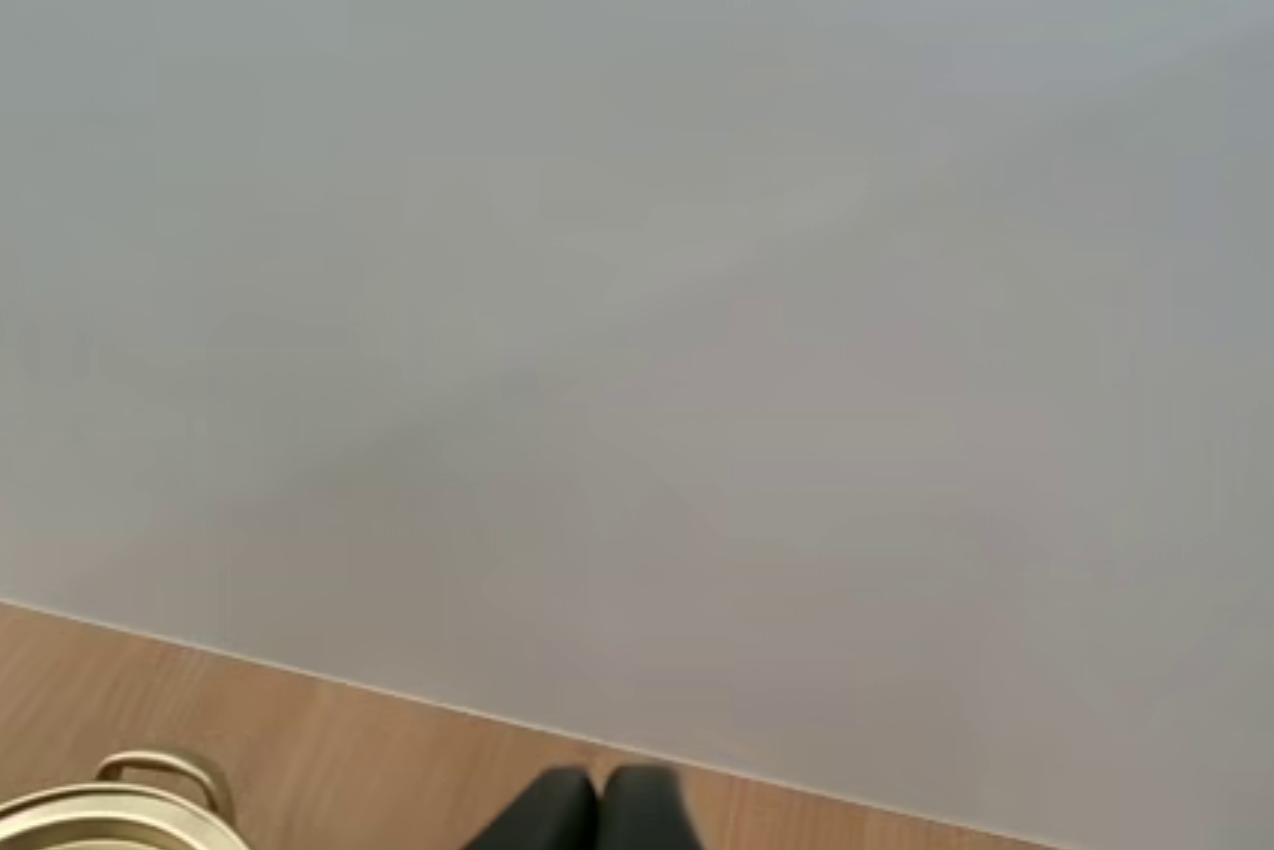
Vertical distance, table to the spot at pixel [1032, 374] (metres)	0.251
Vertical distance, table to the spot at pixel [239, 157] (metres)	0.280
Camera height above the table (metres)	0.470
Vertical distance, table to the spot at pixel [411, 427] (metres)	0.180
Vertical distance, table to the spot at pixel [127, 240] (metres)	0.242
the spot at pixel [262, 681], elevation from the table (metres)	0.000
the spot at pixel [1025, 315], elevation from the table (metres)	0.271
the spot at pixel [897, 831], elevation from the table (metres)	0.000
